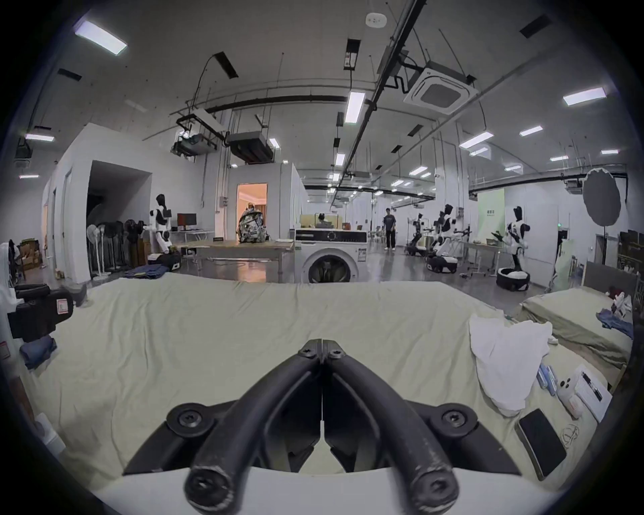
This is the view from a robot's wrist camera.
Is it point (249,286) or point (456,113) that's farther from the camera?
point (456,113)
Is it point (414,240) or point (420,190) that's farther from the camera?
point (420,190)
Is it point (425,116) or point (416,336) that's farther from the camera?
point (425,116)
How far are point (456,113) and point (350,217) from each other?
about 18.2 feet
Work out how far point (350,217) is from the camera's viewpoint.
about 25.3 feet
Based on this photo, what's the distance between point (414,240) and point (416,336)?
about 21.9 feet
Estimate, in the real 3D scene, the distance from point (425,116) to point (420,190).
about 10.6 feet
